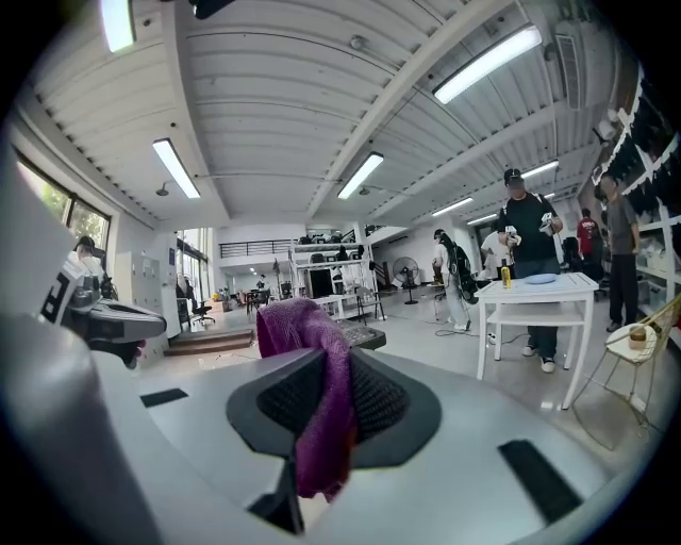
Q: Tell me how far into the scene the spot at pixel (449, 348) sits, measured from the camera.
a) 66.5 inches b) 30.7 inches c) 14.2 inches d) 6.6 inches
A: a) 66.5 inches
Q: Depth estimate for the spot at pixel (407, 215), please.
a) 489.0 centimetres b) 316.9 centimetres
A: a) 489.0 centimetres
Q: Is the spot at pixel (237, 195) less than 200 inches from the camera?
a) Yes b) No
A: a) Yes
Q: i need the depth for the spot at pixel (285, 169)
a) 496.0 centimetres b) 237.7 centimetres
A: b) 237.7 centimetres
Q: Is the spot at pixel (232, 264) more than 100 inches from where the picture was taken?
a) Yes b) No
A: a) Yes
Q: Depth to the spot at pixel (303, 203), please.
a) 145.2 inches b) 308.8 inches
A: a) 145.2 inches
